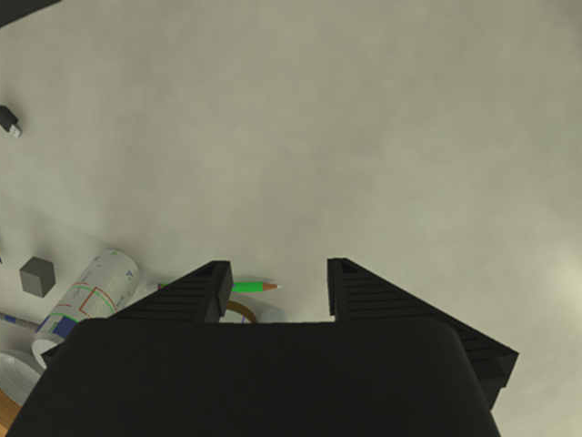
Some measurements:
In this photo, does the cube near (37, 277) lie less than 0.2 meters from the point the shot was taken from?
(a) Yes
(b) No
-> b
Determine whether the can near (89, 298) or the pencil near (15, 320) is closer to the camera.
(a) the can
(b) the pencil
-> a
Of the bowl near (15, 372) and the plug near (7, 120), which has the smaller depth?
(a) the plug
(b) the bowl
-> a
Distance of point (265, 319) from the lens?
(a) 0.600 meters
(b) 0.369 meters
-> b
Is the distance from the camera to point (121, 23) smaller than the distance from the camera to point (28, 198)?
(a) Yes
(b) No
-> a
Relative to the camera, is point (381, 210) farther off than point (516, 343)?
(a) No
(b) Yes
-> a
